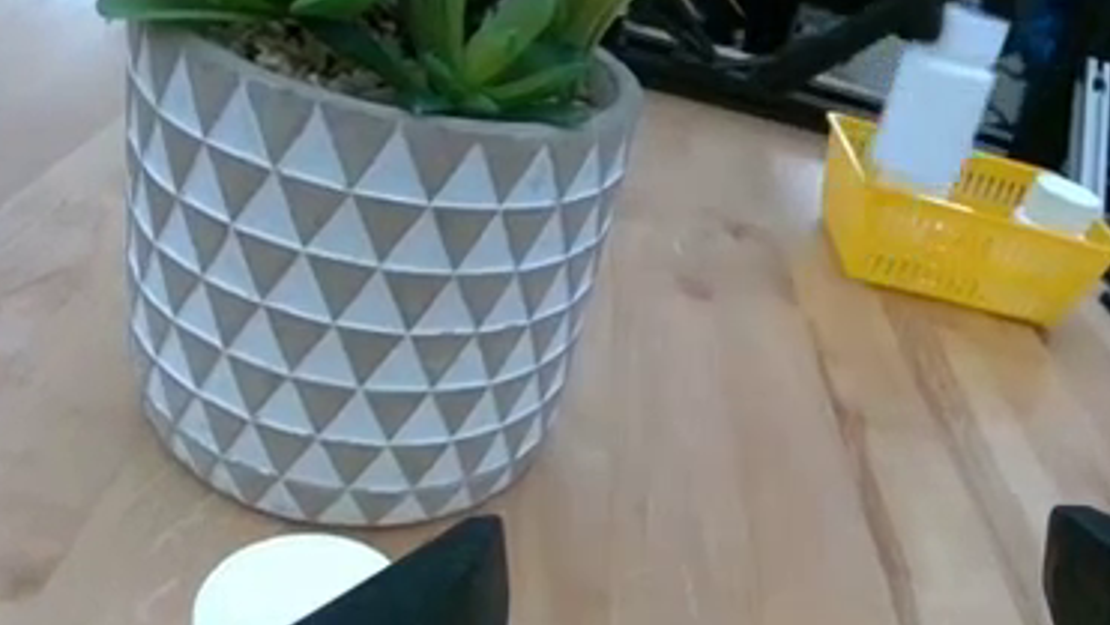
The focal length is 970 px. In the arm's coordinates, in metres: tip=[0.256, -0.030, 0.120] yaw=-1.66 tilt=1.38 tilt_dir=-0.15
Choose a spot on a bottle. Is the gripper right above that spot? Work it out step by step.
Bottle: at (943, 79)
Where the gripper would land: below the picture
Gap right in the picture: about 0.097 m
Gap up in the picture: about 0.306 m
Picture right, in the arm's axes = (cos(yaw), sin(yaw)) = (cos(-1.66), sin(-1.66)) = (-0.089, -0.996)
Picture up, in the arm's axes = (-sin(yaw), cos(yaw)) = (0.996, -0.089)
Move = gap right * picture right + gap up * picture up = 0.097 * (-0.089, -0.996) + 0.306 * (0.996, -0.089) = (0.296, -0.124) m
Target = tip + move = (0.256, -0.030) + (0.296, -0.124) = (0.552, -0.154) m
Length of the move = sqrt(0.296^2 + (-0.124)^2) = 0.321 m
Lined up (within 0.02 m)? 0.321 >= 0.02, so no
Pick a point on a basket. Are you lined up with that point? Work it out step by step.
Basket: at (923, 243)
Where the gripper would land: below the picture
Gap right in the picture: about 0.145 m
Gap up in the picture: about 0.378 m
Picture right, in the arm's axes = (cos(yaw), sin(yaw)) = (cos(-1.66), sin(-1.66)) = (-0.089, -0.996)
Picture up, in the arm's axes = (-sin(yaw), cos(yaw)) = (0.996, -0.089)
Move = gap right * picture right + gap up * picture up = 0.145 * (-0.089, -0.996) + 0.378 * (0.996, -0.089) = (0.364, -0.178) m
Target = tip + move = (0.256, -0.030) + (0.364, -0.178) = (0.620, -0.208) m
Length of the move = sqrt(0.364^2 + (-0.178)^2) = 0.405 m
Lined up (within 0.02 m)? 0.405 >= 0.02, so no
